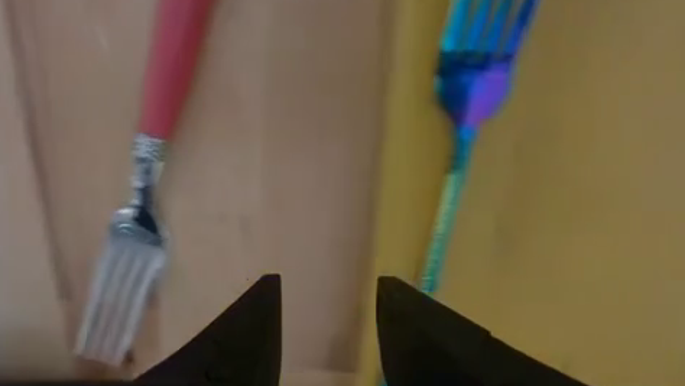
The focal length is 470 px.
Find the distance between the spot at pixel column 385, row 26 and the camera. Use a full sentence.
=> The distance from the camera to the spot at pixel column 385, row 26 is 16.7 cm.
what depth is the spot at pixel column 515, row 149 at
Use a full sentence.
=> The camera sees the spot at pixel column 515, row 149 at a depth of 18.4 cm.
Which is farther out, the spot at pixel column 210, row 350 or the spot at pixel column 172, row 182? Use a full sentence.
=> Looking at the spot at pixel column 210, row 350 and the spot at pixel column 172, row 182, the one further back is the spot at pixel column 172, row 182.
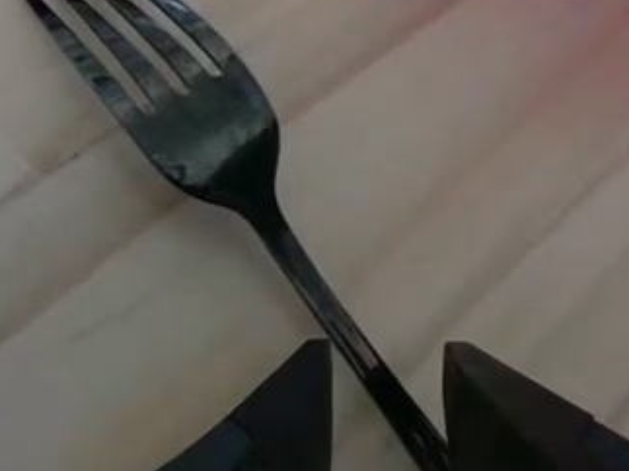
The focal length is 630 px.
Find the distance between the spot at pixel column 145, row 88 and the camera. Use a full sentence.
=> The distance from the camera to the spot at pixel column 145, row 88 is 11.4 cm.
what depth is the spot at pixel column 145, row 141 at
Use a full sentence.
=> The camera sees the spot at pixel column 145, row 141 at a depth of 11.0 cm.
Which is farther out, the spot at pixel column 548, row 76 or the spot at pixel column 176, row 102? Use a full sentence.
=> Looking at the spot at pixel column 548, row 76 and the spot at pixel column 176, row 102, the one further back is the spot at pixel column 548, row 76.
